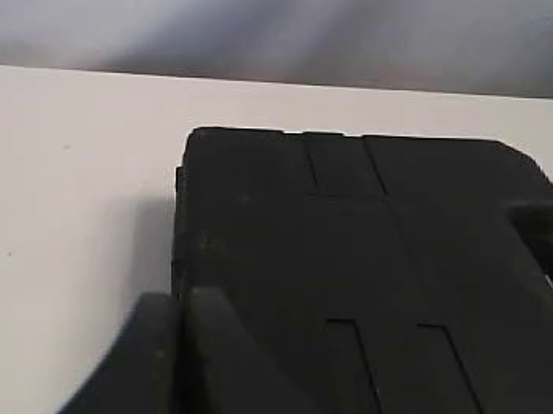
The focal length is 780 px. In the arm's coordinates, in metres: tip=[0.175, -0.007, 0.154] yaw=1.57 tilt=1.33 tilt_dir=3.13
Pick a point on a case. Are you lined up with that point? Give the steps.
Case: at (414, 300)
Where the gripper would land if lowered vertically: below the picture
Offset right in the picture ≈ 0.113 m
Offset up in the picture ≈ 0.173 m
Picture right, in the arm's axes = (cos(yaw), sin(yaw)) = (cos(1.57), sin(1.57)) = (0.001, 1.000)
Picture up, in the arm's axes = (-sin(yaw), cos(yaw)) = (-1.000, 0.001)
Move = offset right × picture right + offset up × picture up = 0.113 × (0.001, 1.000) + 0.173 × (-1.000, 0.001) = (-0.173, 0.113) m
Target = tip + move = (0.175, -0.007) + (-0.173, 0.113) = (0.002, 0.106) m
Distance to move = √((-0.173)² + 0.113²) = 0.207 m
Lined up (within 0.02 m)? 0.207 ≥ 0.02, so no
